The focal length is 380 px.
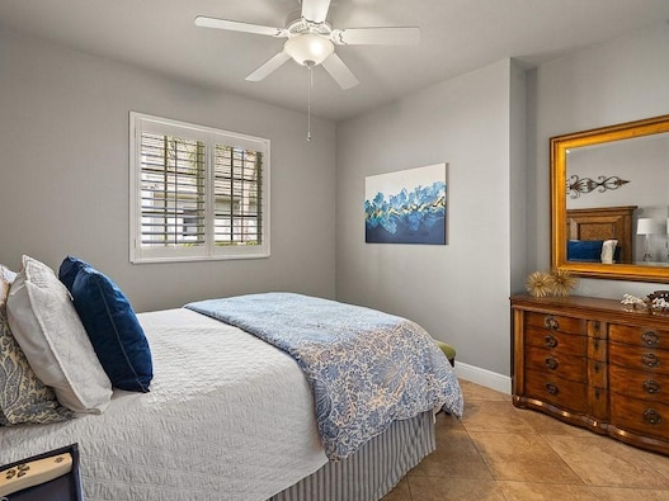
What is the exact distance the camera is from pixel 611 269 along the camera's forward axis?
9.01 ft

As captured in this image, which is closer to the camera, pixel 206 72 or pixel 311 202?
pixel 206 72

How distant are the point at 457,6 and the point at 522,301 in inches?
78.3

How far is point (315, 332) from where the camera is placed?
1844 millimetres

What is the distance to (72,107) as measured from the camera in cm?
278

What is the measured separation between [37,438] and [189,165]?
108 inches

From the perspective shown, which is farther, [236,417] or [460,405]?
[460,405]

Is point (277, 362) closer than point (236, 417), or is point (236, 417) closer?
point (236, 417)

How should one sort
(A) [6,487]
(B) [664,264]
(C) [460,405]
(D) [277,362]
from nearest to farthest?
(A) [6,487], (D) [277,362], (C) [460,405], (B) [664,264]

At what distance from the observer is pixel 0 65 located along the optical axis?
2.50 m

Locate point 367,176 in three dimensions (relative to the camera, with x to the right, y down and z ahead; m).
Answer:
(0.36, -0.80, 4.13)

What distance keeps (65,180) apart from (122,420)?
2.39m

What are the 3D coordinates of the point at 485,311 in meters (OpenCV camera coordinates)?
(1.25, 0.51, 3.17)

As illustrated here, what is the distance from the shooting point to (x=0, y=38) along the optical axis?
8.18ft

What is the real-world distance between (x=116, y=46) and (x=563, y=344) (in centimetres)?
378

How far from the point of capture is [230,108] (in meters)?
3.61

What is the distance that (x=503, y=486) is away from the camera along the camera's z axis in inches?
75.8

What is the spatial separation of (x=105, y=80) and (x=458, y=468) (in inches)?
142

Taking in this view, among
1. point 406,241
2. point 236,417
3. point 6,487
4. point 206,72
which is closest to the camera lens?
point 6,487

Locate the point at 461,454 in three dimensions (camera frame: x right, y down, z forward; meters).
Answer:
(0.73, 1.18, 2.20)

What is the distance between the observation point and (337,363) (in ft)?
5.36

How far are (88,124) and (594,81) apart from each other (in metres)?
3.79

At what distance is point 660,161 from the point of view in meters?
2.53
